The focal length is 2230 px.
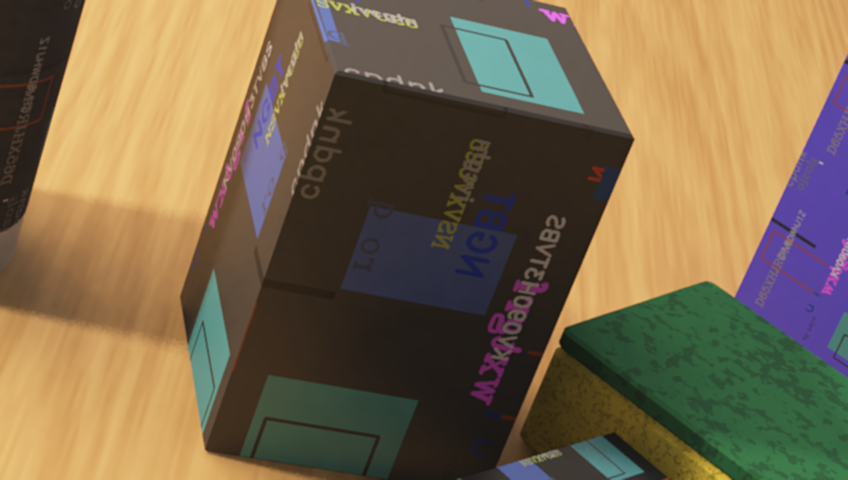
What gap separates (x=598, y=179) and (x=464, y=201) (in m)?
0.03

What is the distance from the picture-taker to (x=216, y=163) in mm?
694

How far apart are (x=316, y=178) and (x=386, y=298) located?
3.9 cm

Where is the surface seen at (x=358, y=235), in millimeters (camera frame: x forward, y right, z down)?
(534, -16, -1)

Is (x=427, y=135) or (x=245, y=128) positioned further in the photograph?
(x=245, y=128)

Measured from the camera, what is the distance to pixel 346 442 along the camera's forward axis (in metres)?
0.57

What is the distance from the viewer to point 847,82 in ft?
2.18

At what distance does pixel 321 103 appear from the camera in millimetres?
516

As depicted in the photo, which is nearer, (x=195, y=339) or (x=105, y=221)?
(x=195, y=339)

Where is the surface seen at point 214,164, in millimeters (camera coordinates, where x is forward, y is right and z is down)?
(693, -65, -23)

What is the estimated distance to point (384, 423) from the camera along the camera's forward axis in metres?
0.57

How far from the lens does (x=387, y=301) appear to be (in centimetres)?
54.6

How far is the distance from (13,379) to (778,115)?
1.350ft

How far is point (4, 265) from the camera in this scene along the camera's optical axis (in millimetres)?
602

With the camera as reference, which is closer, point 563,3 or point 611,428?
point 611,428

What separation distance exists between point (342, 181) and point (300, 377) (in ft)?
0.18

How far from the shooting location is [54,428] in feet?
1.80
